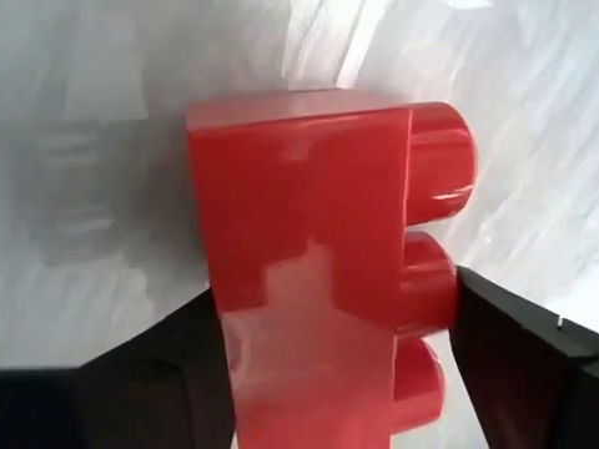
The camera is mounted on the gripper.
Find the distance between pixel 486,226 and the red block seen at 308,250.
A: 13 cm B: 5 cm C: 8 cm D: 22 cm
C
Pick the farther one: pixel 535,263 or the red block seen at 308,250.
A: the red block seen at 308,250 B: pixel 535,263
B
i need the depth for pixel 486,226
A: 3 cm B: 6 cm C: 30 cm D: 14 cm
D
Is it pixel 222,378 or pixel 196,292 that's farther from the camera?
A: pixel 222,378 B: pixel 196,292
B
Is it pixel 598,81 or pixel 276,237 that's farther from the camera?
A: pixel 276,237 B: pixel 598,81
B
